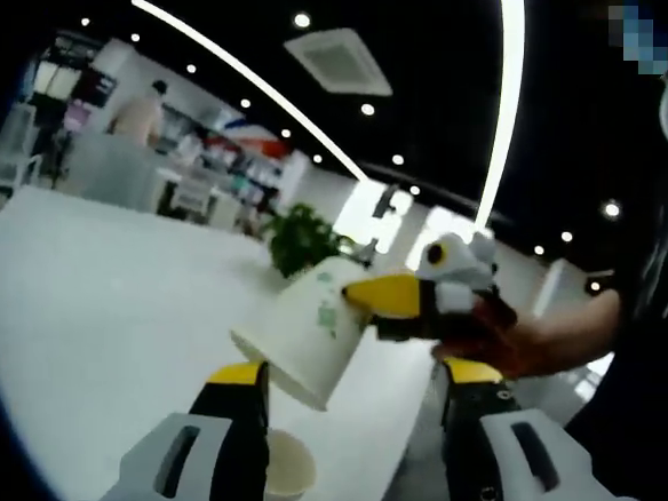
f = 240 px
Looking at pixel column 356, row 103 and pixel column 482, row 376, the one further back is pixel column 356, row 103.
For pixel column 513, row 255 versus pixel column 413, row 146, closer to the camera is pixel column 413, row 146.
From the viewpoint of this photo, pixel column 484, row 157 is 9.2 ft away.
